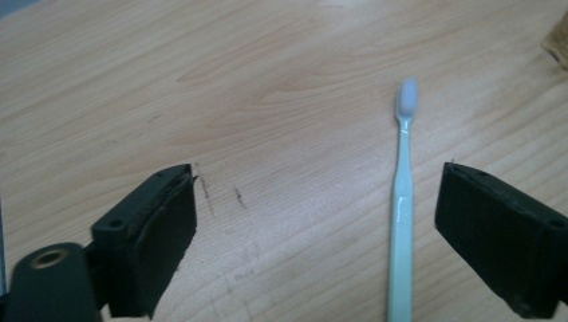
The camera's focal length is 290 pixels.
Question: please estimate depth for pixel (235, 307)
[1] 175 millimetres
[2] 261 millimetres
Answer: [1]

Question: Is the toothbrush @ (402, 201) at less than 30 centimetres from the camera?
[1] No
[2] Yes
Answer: [2]

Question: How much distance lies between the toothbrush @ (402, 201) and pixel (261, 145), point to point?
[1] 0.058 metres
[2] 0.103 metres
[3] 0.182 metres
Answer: [2]

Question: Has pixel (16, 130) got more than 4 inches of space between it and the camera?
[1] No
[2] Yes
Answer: [2]

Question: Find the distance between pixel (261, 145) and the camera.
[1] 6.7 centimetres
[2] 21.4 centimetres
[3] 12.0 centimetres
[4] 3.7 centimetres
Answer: [2]

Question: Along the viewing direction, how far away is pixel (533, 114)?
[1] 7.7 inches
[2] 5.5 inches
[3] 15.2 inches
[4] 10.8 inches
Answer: [1]

